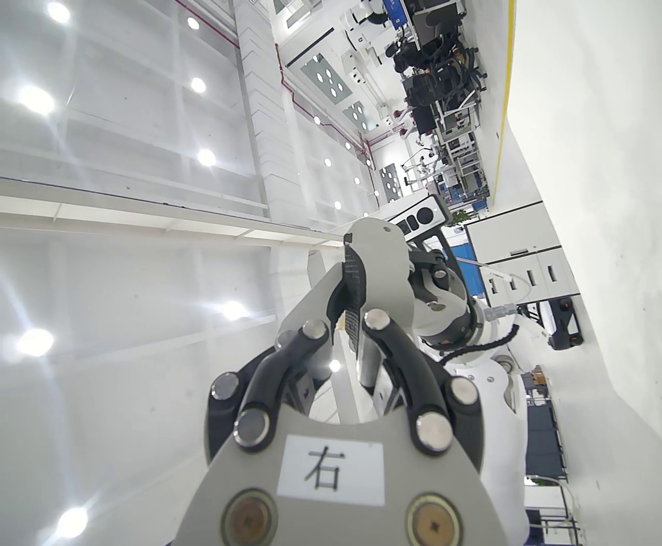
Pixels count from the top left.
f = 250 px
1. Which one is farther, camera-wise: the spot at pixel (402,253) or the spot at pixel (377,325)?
The spot at pixel (402,253).
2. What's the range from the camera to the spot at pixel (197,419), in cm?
261.5 centimetres.
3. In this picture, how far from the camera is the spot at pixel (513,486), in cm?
31.7 centimetres.
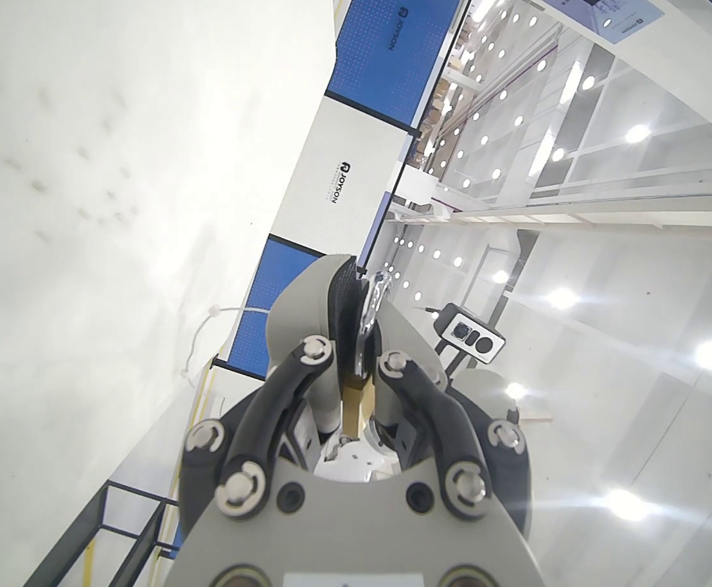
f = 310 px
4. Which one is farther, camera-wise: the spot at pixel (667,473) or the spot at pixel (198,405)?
The spot at pixel (667,473).
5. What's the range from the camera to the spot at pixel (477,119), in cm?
927.9 centimetres.
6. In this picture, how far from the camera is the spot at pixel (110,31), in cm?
11.4 centimetres.
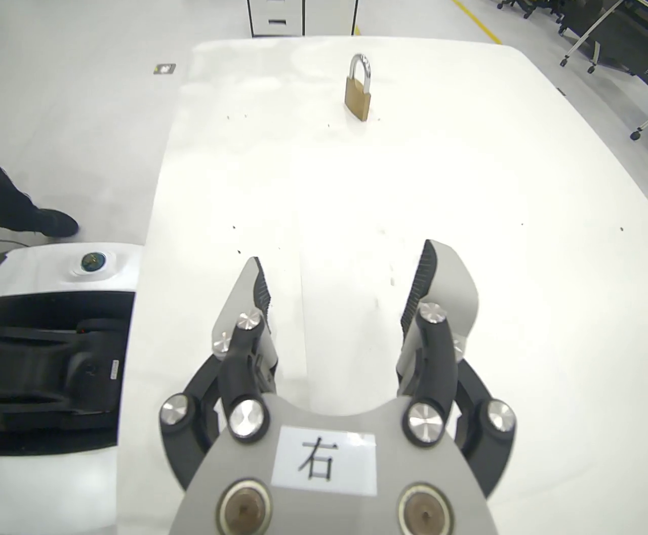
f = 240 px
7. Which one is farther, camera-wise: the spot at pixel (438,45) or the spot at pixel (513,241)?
The spot at pixel (438,45).
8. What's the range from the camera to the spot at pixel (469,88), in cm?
34.5 centimetres.
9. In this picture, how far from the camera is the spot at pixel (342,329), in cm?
18.9 centimetres.
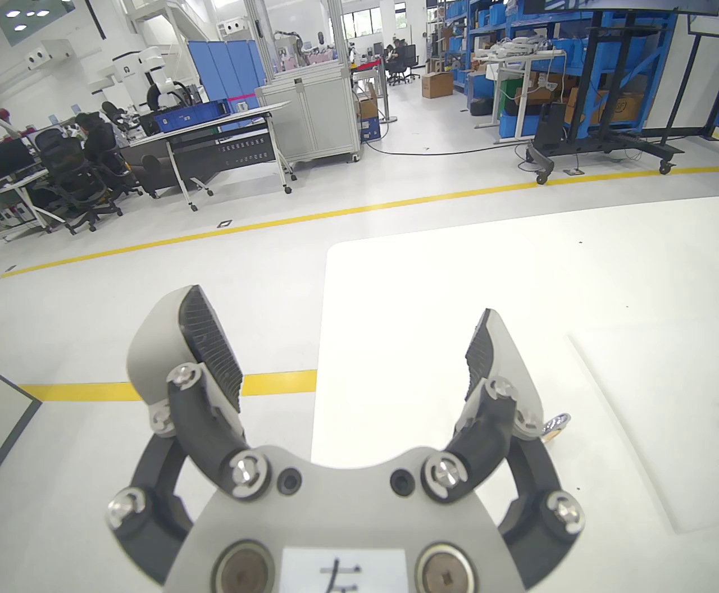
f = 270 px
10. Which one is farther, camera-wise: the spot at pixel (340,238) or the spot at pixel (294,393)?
The spot at pixel (340,238).
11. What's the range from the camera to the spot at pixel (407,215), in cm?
198.1 centimetres.
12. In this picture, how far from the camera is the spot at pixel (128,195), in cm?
382.5 centimetres.
